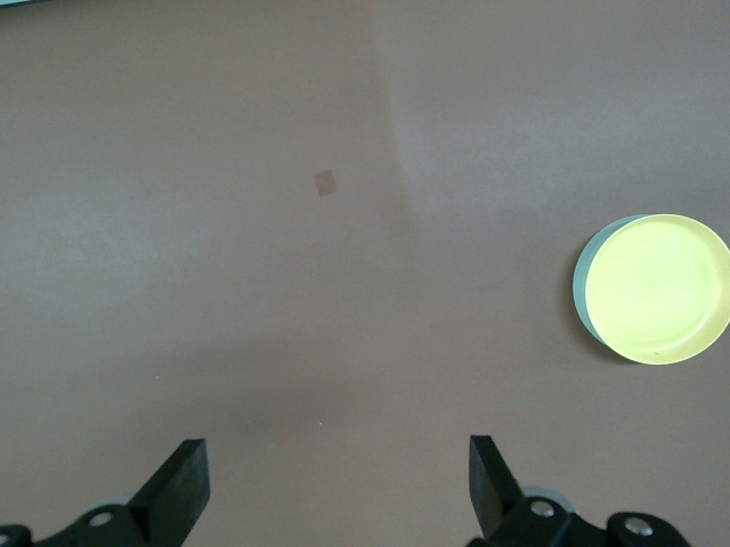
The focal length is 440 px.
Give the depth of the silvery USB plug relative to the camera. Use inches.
This photo doesn't show any silvery USB plug.
How far away does the yellow plate sit from the point where this was shot in inches?
Around 22.1 inches
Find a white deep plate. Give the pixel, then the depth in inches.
I can't find the white deep plate in this picture.
Locate a green plate and estimate the distance from the camera (inches).
(582,284), 21.8 inches
From where this photo was taken, how far away is point (383,42) in inches?
Around 21.7 inches
